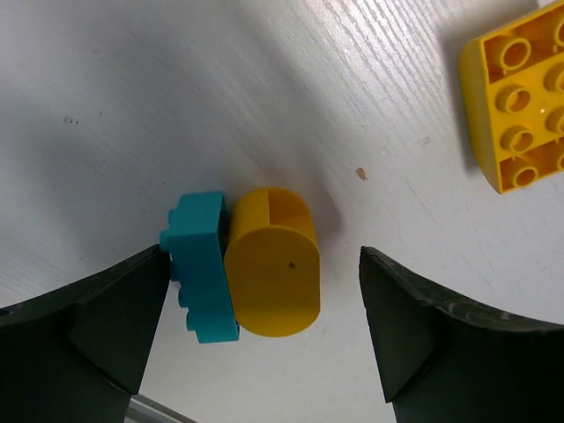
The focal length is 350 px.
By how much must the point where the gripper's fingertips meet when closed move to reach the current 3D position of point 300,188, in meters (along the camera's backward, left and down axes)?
(-0.007, -0.017, -0.029)

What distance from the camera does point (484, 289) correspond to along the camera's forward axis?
196 mm

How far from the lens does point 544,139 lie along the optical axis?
0.128 metres

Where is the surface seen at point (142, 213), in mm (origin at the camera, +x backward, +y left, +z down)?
(-160, 62, -1)

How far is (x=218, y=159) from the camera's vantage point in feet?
0.484

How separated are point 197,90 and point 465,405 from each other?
0.126 metres

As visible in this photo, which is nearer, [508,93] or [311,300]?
[508,93]

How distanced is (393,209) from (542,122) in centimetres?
6.5

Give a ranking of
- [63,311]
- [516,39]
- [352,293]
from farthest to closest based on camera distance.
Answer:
[352,293]
[516,39]
[63,311]

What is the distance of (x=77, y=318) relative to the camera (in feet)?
0.266

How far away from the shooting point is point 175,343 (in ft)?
0.691

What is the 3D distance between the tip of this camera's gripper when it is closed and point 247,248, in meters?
0.019

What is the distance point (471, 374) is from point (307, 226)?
0.083m

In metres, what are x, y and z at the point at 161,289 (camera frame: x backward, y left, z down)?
(-0.140, 0.046, 0.030)

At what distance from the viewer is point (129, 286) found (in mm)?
109

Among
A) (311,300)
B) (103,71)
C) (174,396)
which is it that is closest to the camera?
(103,71)

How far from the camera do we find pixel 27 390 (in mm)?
66

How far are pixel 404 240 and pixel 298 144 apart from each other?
76 mm

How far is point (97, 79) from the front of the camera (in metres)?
0.128

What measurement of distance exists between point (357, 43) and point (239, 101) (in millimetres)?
49

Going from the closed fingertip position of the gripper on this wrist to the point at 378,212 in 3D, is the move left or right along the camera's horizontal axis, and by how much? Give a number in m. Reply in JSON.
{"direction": "right", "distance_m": 0.055}

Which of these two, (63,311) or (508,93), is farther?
(508,93)

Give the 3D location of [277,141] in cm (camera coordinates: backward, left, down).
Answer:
(-14.4, -0.1, -3.1)

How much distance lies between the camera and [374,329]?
0.411ft

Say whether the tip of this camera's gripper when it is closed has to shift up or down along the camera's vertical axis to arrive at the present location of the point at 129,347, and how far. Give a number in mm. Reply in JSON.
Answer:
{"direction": "down", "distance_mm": 26}

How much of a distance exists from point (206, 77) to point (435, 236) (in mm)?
132

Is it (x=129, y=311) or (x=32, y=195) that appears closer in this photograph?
(x=129, y=311)
